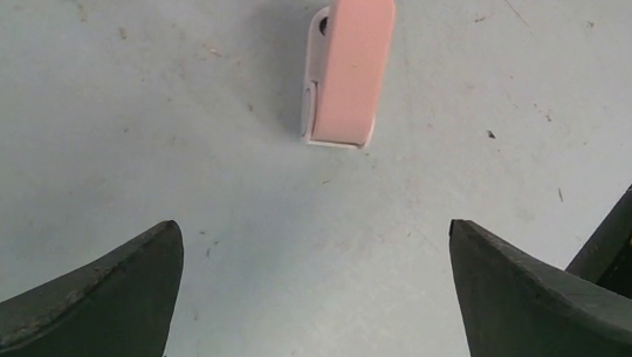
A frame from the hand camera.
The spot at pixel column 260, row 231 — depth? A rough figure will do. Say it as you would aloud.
twenty-two centimetres
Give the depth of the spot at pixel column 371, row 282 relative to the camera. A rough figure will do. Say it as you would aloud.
twenty-two centimetres
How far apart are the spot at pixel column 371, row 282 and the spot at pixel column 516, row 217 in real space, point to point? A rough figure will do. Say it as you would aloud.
eight centimetres
